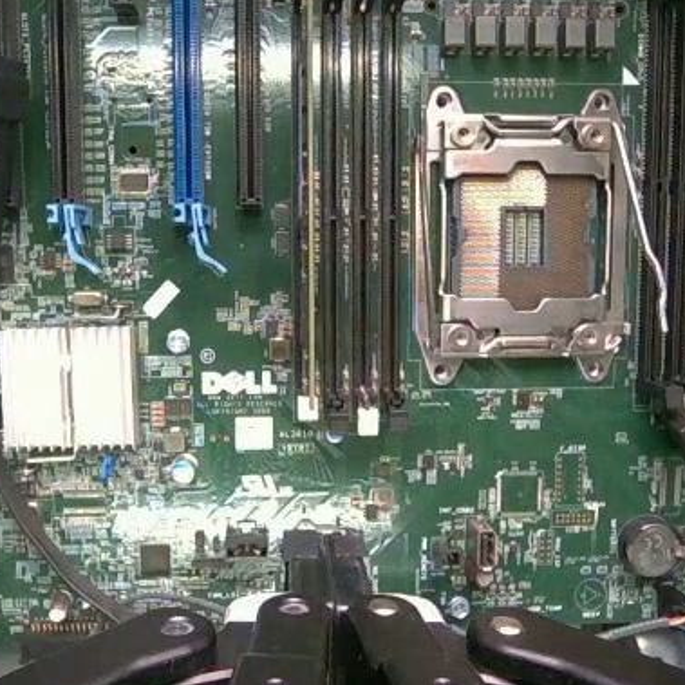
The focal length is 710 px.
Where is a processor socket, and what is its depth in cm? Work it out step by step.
Location: (521, 196)
Edge pixels: (519, 357), (525, 116)
Span in pixels = sqrt((525 - 519)**2 + (357 - 116)**2) = 241 px
Actual span ~ 8.3 cm
Depth = focal length * actual span / span in pixels = 710 * 8.3 / 241 = 24.5 cm
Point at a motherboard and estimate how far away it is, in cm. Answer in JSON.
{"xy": [385, 221], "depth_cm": 24.4}
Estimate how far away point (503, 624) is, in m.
0.104
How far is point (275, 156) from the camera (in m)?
0.245
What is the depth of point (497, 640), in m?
0.100
